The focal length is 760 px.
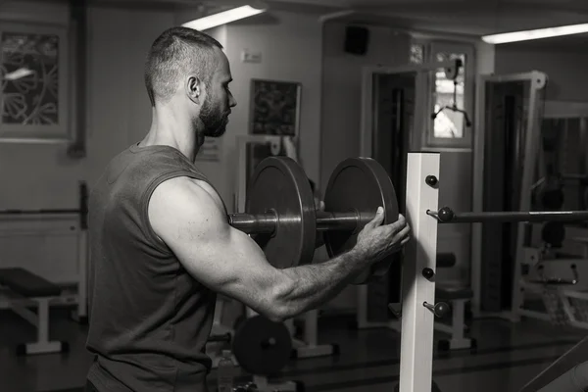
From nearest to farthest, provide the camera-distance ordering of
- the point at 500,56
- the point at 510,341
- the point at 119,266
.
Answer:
the point at 119,266, the point at 510,341, the point at 500,56

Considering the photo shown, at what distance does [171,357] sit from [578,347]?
1.21m

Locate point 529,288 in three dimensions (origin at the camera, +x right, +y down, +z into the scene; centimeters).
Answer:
(164, 64, 525)

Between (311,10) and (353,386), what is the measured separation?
9.06 ft

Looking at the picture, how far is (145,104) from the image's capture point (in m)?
5.34

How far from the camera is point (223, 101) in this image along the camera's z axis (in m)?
1.42

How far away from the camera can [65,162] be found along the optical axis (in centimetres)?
517

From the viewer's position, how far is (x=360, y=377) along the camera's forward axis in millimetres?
3873

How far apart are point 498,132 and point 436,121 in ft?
1.47

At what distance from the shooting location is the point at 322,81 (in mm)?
5430

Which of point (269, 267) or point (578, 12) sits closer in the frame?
point (269, 267)

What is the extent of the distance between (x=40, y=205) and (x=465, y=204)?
3.05 meters

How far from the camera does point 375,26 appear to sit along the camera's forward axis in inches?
220

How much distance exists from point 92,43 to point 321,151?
1.75 m

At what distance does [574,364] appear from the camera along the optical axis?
2.03 meters

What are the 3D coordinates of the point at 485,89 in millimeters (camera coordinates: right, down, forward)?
(1373, -762, 5422)

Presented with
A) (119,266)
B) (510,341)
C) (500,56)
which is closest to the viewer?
(119,266)

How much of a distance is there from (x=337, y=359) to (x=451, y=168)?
202cm

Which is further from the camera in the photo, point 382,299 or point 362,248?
point 382,299

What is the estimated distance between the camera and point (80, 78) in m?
5.13

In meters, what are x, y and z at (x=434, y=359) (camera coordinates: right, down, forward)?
(0.82, 0.95, 4.42)

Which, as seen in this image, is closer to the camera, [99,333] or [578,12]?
[99,333]

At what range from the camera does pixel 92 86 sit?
5160mm
